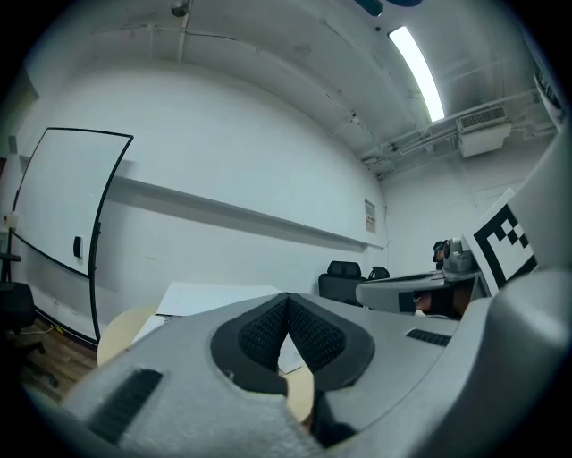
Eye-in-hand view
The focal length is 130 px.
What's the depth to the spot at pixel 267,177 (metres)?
1.115 m

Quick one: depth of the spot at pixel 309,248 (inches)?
55.4 in

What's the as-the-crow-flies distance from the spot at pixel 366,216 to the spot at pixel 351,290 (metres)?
1.317 m

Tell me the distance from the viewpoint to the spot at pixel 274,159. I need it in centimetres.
117.3 cm

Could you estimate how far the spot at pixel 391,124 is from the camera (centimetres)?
134.6 cm

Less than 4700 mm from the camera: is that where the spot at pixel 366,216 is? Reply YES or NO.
YES

